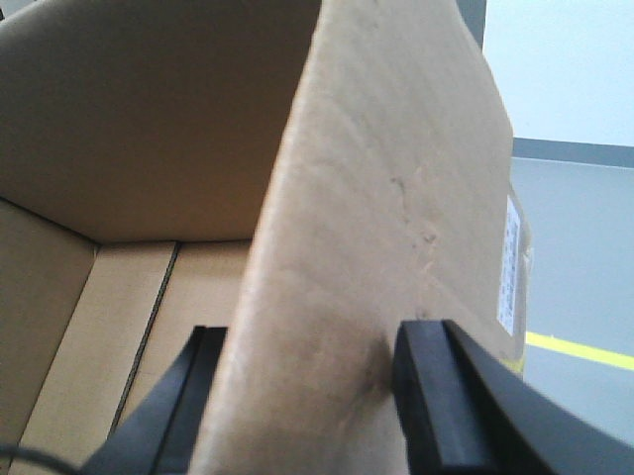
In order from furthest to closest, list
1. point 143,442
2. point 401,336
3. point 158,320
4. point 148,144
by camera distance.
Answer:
point 158,320 > point 148,144 > point 401,336 > point 143,442

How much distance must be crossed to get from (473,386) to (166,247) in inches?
14.90

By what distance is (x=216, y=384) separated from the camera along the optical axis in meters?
0.079

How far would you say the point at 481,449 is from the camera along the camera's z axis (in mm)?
72

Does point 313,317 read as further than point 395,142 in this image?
No

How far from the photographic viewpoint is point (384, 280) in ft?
0.388

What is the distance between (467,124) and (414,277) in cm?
6.9

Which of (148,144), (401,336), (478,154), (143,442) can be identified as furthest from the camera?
(148,144)

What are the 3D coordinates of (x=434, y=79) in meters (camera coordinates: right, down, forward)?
(0.036, -0.043, 0.147)

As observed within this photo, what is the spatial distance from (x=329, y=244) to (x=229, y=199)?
246 mm

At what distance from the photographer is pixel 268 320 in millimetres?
85

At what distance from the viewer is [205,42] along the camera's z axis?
0.193 m

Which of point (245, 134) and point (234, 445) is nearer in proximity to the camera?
point (234, 445)

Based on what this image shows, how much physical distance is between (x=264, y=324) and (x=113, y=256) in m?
0.406

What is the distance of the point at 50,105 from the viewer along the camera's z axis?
0.252 metres

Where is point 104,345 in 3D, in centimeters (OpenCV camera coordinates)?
(-17.1, 10.0, 40.1)

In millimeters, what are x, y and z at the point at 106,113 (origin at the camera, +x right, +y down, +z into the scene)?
(-109, -57, 258)

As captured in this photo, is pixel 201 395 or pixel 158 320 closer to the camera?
pixel 201 395

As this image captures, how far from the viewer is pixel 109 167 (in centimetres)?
31.9

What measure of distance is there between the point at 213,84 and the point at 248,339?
0.166 m

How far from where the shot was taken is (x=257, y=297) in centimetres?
8.5

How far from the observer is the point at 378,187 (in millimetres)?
117

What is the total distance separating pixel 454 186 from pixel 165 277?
312mm
